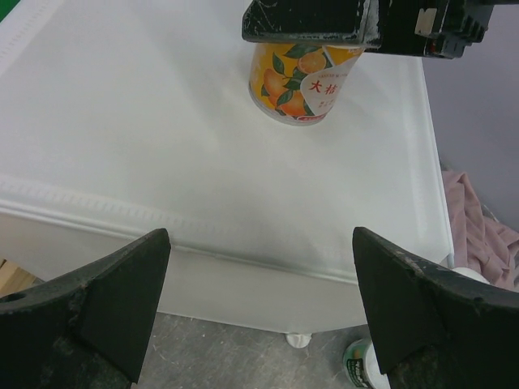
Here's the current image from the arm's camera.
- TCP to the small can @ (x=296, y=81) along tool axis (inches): 4
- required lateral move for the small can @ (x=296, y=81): right
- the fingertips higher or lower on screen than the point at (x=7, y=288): higher
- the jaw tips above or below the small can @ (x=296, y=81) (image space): below
